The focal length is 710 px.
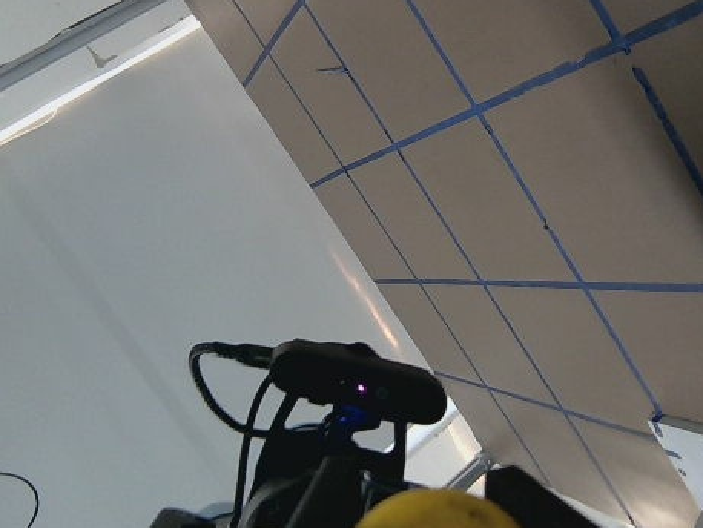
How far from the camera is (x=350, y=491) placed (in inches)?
5.62

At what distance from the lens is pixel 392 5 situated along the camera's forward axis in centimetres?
79.0

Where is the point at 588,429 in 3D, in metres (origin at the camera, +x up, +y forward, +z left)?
(-0.240, 1.035, -0.345)

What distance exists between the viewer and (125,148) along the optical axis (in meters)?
2.061

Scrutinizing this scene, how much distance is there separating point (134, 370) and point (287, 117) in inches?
43.27

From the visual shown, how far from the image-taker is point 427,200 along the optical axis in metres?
1.020

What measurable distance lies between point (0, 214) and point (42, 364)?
436 millimetres

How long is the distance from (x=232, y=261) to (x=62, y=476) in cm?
76.8

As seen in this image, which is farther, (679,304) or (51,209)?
(51,209)

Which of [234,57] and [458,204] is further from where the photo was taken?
[234,57]

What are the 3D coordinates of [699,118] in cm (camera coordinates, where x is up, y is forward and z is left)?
(11.1, 53.4, -26.5)

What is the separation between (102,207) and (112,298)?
26.1 centimetres

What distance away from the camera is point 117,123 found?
2.054 m

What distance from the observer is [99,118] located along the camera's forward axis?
2.045 metres

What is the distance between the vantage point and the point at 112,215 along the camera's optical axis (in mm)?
2061

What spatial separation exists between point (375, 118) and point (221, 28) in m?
0.470

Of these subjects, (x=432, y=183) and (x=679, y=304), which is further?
(x=432, y=183)

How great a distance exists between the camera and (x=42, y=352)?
2.033 meters

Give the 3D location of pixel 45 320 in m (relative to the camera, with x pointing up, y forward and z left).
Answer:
(-0.157, 2.032, 0.861)

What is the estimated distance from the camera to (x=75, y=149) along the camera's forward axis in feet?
6.679

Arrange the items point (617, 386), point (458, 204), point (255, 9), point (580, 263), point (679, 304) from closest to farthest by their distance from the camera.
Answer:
point (679, 304), point (580, 263), point (617, 386), point (458, 204), point (255, 9)

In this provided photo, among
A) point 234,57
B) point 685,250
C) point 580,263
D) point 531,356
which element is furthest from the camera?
point 234,57

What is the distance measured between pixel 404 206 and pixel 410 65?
0.303 m
